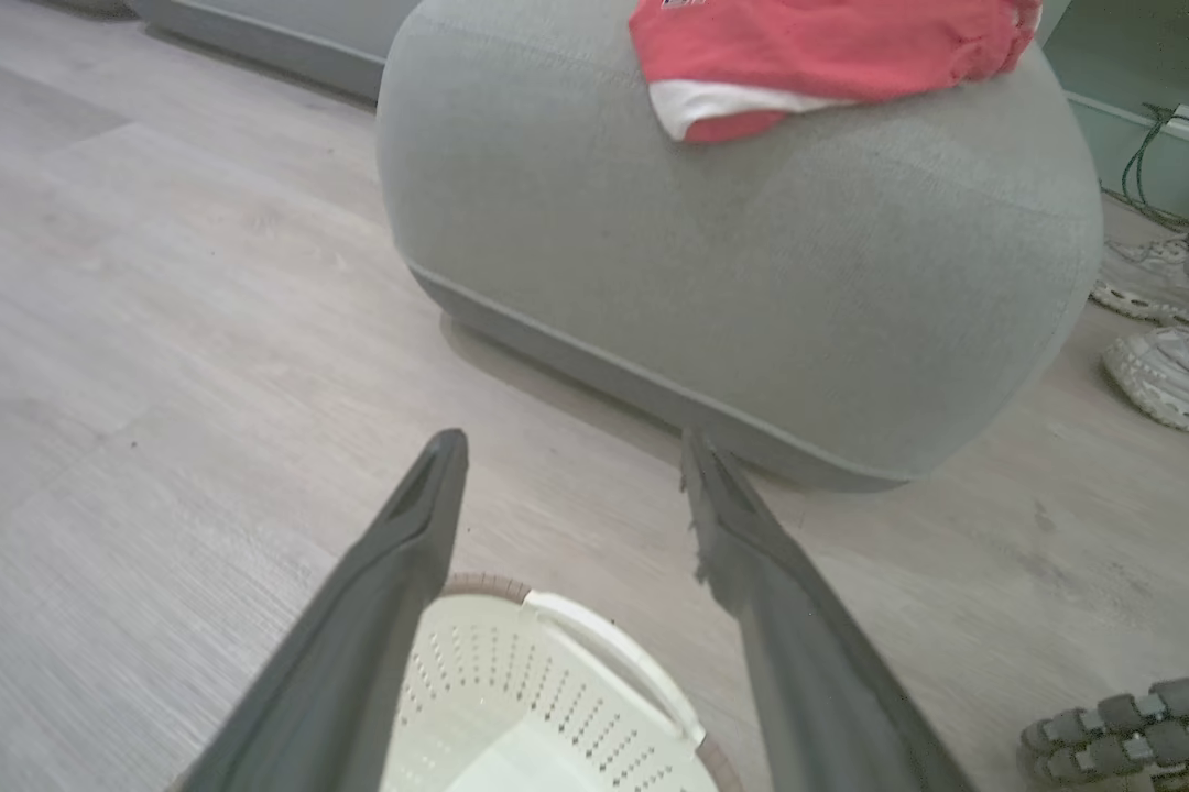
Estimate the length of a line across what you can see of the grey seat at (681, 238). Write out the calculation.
Physical size ≈ 56.7 cm
Opposite edges: (386, 207), (1092, 283)
Size in pixels = √((1092 − 386)² + (283 − 207)²) = 710 px
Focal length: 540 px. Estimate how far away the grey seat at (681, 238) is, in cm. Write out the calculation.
Depth = focal length × physical size ÷ size in pixels = 540 × 56.7 ÷ 710 = 43.1 cm
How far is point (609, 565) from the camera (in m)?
0.50
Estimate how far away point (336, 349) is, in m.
0.64
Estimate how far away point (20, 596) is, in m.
0.41
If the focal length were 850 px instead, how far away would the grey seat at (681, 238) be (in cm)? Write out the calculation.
Depth = focal length × physical size ÷ size in pixels = 850 × 56.7 ÷ 710 = 67.9 cm
